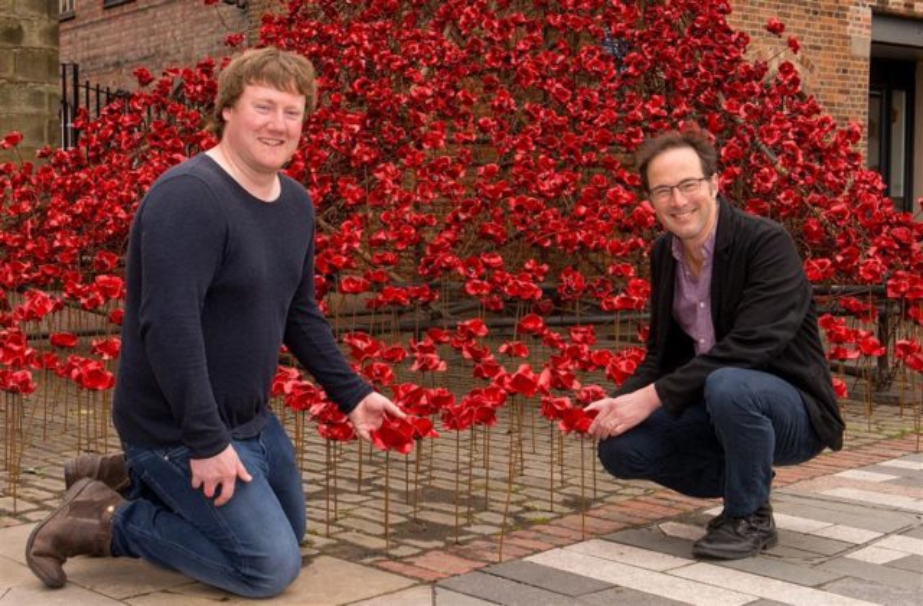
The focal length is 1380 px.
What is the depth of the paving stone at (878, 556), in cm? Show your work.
Opposite edges: (845, 557), (910, 554)
True size ~ 21.6 cm
Size in the image = sqrt((910 - 845)**2 + (557 - 554)**2) = 65 px
Depth = focal length * true size / size in the image = 1380 * 21.6 / 65 = 458.6 cm
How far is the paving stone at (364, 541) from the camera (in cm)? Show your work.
Opposite edges: (336, 534), (386, 547)
True size ~ 18.0 cm
Size in the image = sqrt((386 - 336)**2 + (547 - 534)**2) = 52 px
Depth = focal length * true size / size in the image = 1380 * 18.0 / 52 = 477.7 cm
